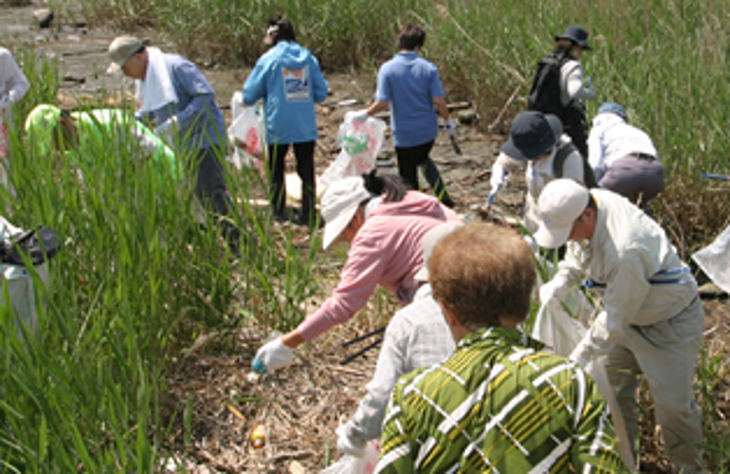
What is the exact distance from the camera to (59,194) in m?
4.38

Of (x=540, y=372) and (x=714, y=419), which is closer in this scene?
(x=540, y=372)

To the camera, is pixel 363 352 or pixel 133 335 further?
pixel 363 352

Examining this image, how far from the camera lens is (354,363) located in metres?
4.53

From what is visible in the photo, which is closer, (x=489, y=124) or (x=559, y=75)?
(x=559, y=75)

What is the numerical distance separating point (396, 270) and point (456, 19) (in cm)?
621

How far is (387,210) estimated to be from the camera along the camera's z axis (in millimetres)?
3654

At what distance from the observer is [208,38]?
11.7 meters

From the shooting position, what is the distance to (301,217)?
6.84 metres

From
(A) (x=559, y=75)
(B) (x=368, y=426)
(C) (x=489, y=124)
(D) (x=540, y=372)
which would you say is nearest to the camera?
(D) (x=540, y=372)

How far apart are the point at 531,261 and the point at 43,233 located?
6.81ft

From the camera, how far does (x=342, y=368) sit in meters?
4.48

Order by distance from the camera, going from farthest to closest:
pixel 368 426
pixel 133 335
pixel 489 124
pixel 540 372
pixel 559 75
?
pixel 489 124
pixel 559 75
pixel 133 335
pixel 368 426
pixel 540 372

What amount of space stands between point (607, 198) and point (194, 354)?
6.61 ft

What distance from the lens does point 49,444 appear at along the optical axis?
9.88 ft

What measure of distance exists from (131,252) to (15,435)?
1.23m

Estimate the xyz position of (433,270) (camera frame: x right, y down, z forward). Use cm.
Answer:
(16, 7, 224)

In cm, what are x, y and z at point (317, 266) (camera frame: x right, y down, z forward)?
(-24, 15, 553)

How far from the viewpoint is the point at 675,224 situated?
5.93m

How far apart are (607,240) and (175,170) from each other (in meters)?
2.28

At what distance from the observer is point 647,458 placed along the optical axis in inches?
154

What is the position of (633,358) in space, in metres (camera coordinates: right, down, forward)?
(1.01, 0.46, 3.73)

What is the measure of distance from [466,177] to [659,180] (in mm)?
3002
